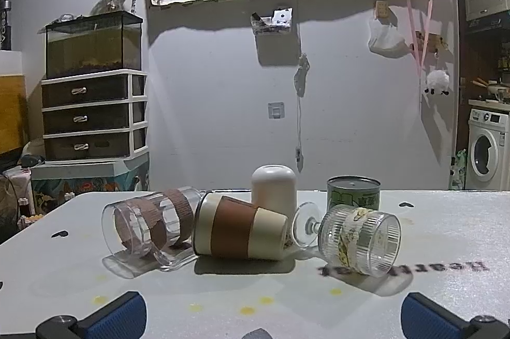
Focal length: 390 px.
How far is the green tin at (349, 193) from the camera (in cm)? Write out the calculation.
True span ≈ 6.8 cm
Edge pixels: (327, 193), (380, 193)
Span in the image = 380 - 327 = 53 px
Distance from the camera = focal length * true span / span in the image = 390 * 6.8 / 53 = 50.0 cm
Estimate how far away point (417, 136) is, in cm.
127.6
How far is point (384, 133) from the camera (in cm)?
127.8
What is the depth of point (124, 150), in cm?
110.6
